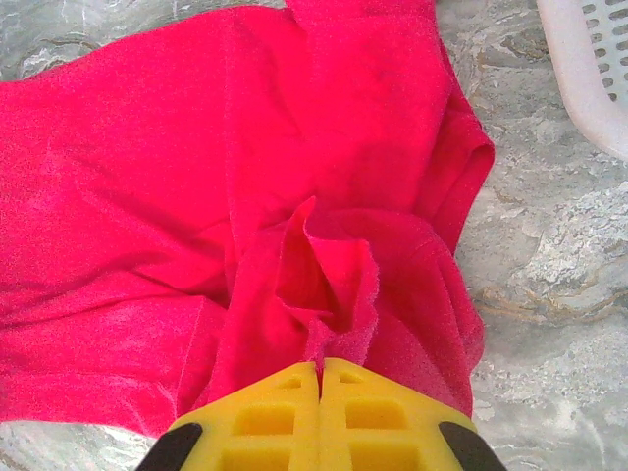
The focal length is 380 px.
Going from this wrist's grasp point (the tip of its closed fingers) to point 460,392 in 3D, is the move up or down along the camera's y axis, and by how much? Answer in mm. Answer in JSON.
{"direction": "down", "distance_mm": 36}

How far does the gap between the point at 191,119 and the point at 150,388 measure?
0.221 m

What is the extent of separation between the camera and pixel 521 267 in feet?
0.787

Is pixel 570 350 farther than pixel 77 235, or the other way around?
pixel 77 235

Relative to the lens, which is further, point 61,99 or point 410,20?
point 61,99

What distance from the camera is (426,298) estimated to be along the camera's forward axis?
194mm

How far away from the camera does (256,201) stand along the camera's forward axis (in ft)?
0.898

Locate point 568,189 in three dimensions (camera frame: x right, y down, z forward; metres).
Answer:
(0.156, -0.028, 0.234)

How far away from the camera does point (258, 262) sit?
243 mm

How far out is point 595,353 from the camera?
225 mm

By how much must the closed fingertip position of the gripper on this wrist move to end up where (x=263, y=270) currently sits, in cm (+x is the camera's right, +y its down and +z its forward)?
(-3.3, -1.4, 14.4)

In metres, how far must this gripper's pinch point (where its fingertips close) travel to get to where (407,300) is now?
0.112

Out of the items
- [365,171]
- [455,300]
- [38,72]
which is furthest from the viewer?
[38,72]

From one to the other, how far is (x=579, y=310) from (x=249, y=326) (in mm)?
197

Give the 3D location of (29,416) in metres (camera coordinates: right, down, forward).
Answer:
(-0.257, 0.163, 0.342)

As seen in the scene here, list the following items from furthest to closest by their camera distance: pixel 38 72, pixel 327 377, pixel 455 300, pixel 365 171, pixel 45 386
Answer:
pixel 38 72
pixel 45 386
pixel 365 171
pixel 455 300
pixel 327 377

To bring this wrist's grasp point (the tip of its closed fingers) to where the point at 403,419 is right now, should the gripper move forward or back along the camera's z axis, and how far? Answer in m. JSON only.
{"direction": "back", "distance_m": 0.026}

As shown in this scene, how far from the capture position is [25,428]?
1.196 feet

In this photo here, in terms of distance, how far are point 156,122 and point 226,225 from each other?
115 mm

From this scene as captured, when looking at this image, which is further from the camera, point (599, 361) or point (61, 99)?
point (61, 99)

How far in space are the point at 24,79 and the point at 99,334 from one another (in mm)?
264

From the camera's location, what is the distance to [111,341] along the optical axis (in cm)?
31.1

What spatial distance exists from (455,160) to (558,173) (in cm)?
6.3

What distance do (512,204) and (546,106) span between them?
0.065 metres

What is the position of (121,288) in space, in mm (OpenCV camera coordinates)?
(-156, 43, 307)

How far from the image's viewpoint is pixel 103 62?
1.115 feet

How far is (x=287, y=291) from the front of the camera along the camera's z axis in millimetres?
213
